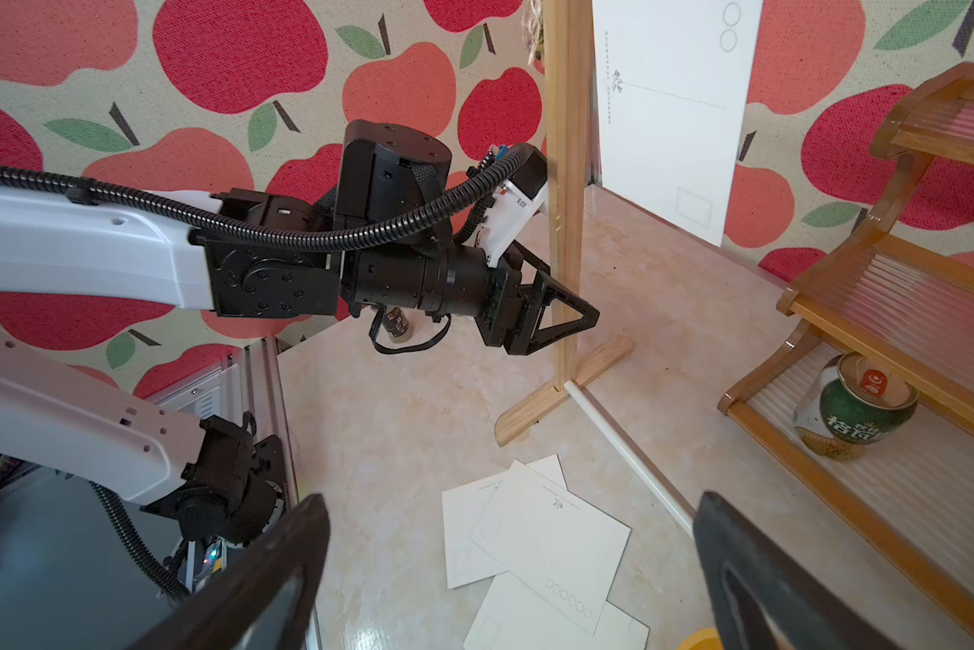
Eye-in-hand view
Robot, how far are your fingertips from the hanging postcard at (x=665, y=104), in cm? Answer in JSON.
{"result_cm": 19.6}
